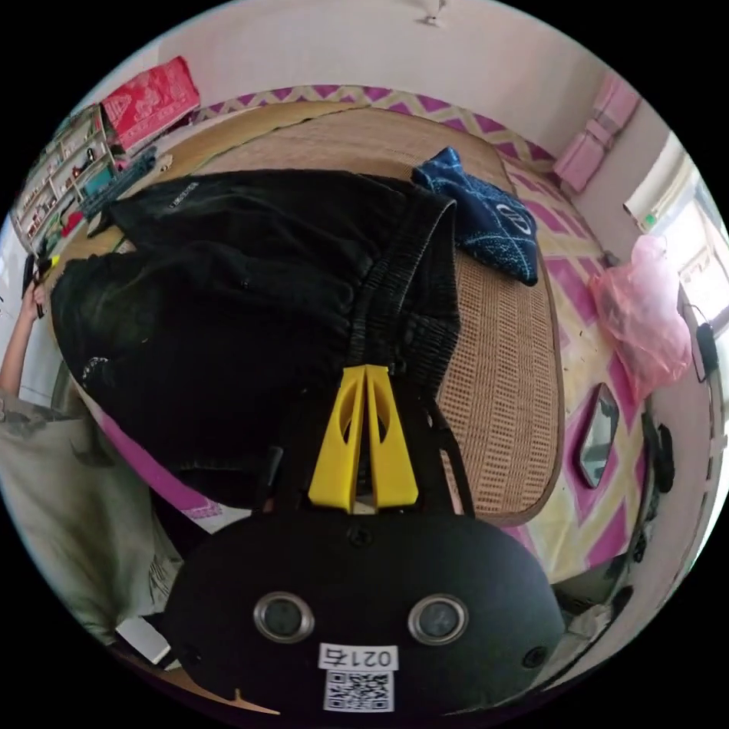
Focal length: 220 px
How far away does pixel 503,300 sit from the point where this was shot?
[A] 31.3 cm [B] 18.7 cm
A
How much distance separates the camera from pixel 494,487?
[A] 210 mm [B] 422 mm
A
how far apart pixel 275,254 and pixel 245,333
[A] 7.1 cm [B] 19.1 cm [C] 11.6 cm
C
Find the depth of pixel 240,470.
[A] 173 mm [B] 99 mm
A
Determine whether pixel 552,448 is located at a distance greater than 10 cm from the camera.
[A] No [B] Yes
B
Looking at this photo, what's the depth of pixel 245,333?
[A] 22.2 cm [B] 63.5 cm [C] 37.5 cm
A
